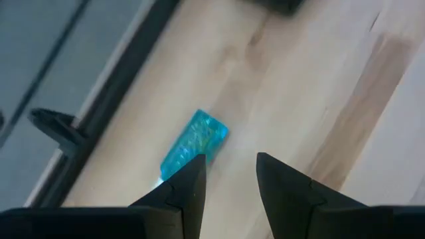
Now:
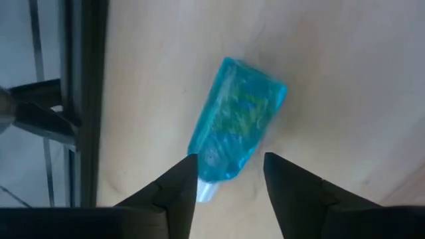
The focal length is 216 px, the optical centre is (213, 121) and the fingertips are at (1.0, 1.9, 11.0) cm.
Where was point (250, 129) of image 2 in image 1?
[204, 148]
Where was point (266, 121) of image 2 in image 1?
[214, 148]
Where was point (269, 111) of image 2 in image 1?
[217, 141]
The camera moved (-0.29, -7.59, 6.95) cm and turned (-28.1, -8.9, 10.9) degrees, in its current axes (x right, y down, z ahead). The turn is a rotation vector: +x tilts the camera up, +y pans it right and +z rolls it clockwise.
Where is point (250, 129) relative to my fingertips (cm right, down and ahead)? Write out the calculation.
Same point in image 1: (204, 148)
Lens distortion: small
With the camera's turn undone = (204, 148) rotated by (28.1, 8.9, -10.9) degrees = (234, 36)
Shift in y = 36 − 129 = -93 px
Pixels from centre = 36 − 121 = -85 px
Depth = (focal length × move down − pixels from centre × move ahead) ÷ shift = (216 × (-7.59) − (-85) × 6.95) ÷ (-93) = (-1639.44 − (-590.75)) ÷ (-93) = -1048.69 ÷ (-93) = 11.3 cm
Right of the camera = (x − centre x) × depth ÷ focal length = (250 − 213) × 11.3 ÷ 216 = 1.9 cm
Down from the camera = (y − centre y) × depth ÷ focal length = (129 − 121) × 11.3 ÷ 216 = 0.4 cm
From the fingertips = (right, down, depth) − fingertips = (1.9, 0.4, 11.3) − (1.0, 1.9, 11.0) = (0.9, -1.5, 0.3) cm
Would closing now pinch that exact spot? maybe
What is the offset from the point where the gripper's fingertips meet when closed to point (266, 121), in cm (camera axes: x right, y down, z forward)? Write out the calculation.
Same point in image 1: (214, 148)
Lens distortion: small
With the camera's turn undone = (214, 148) rotated by (28.1, 8.9, -10.9) degrees = (244, 34)
Shift in y = 34 − 121 = -87 px
Pixels from centre = 34 − 121 = -87 px
Depth = (focal length × move down − pixels from centre × move ahead) ÷ shift = (216 × (-7.59) − (-87) × 6.95) ÷ (-87) = (-1639.44 − (-604.65)) ÷ (-87) = -1034.79 ÷ (-87) = 11.9 cm
Right of the camera = (x − centre x) × depth ÷ focal length = (266 − 213) × 11.9 ÷ 216 = 2.9 cm
Down from the camera = (y − centre y) × depth ÷ focal length = (121 − 121) × 11.9 ÷ 216 = 0.0 cm
From the fingertips = (right, down, depth) − fingertips = (2.9, 0.0, 11.9) − (1.0, 1.9, 11.0) = (1.9, -1.9, 0.9) cm
Would closing now pinch that exact spot? no
